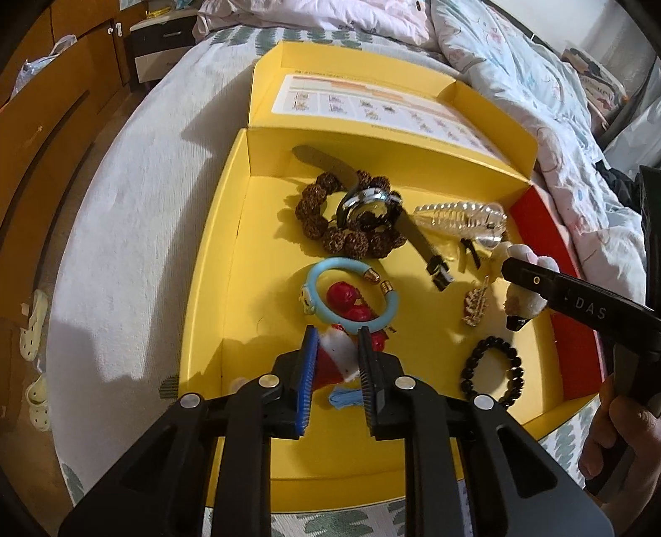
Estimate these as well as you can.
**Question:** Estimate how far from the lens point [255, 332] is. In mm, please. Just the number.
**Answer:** 161

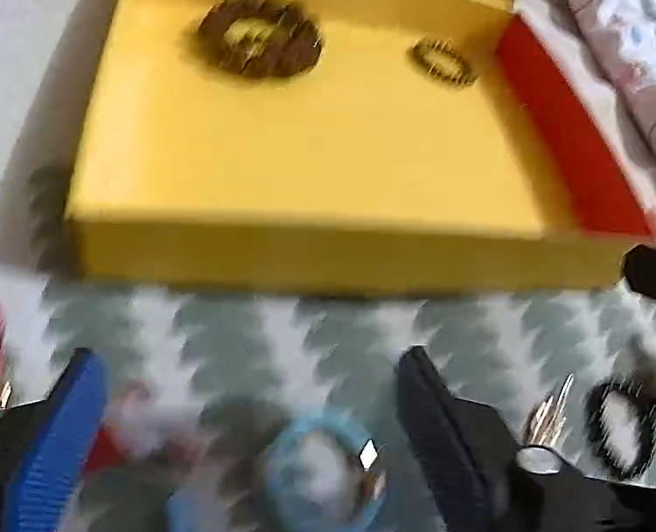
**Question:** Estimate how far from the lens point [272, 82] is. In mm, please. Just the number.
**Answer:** 346

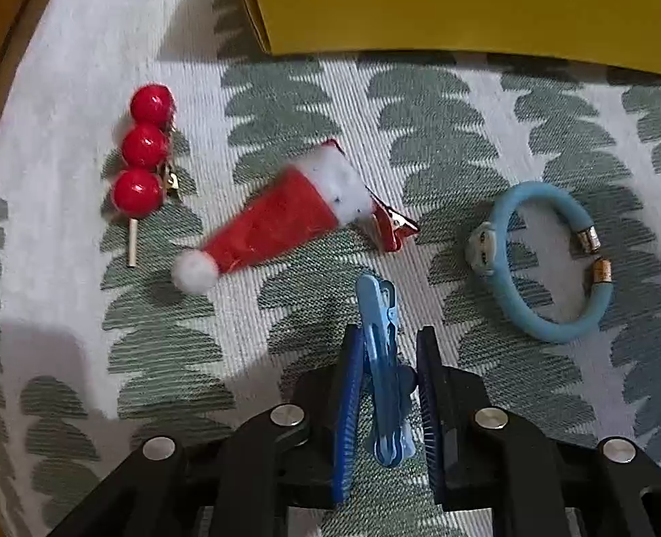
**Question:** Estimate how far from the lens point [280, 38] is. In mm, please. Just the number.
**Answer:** 156

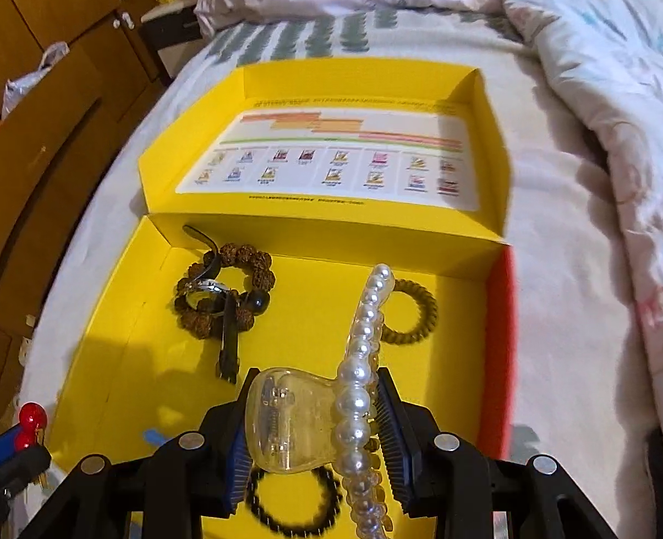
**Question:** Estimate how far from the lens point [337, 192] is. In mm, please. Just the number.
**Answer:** 275

